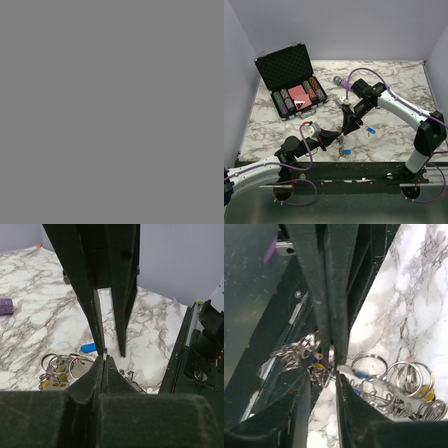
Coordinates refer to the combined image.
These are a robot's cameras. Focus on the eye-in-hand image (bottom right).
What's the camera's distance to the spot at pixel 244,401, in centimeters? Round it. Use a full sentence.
The photo places the spot at pixel 244,401 at a depth of 38 centimetres.
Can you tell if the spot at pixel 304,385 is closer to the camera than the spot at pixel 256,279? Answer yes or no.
Yes.
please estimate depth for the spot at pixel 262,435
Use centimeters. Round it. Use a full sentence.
The depth at the spot at pixel 262,435 is 6 centimetres.
